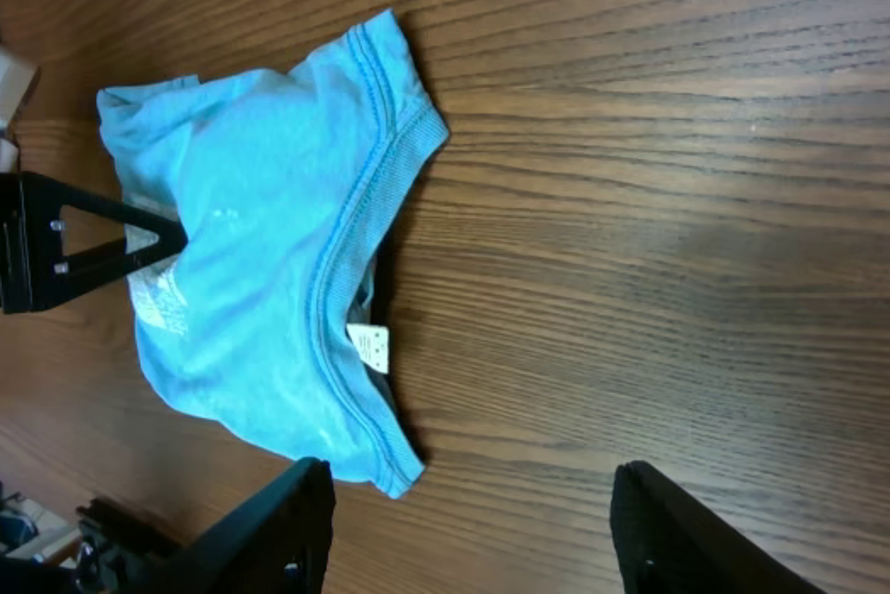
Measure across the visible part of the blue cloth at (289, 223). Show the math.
Physical span ≈ 22.6 cm
Opposite edges: (263, 69), (332, 469)
Span in the image = √((332 − 263)² + (469 − 69)²) = 406 px
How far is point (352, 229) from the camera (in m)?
0.266
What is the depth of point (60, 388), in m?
0.536
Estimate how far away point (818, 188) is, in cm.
19.2
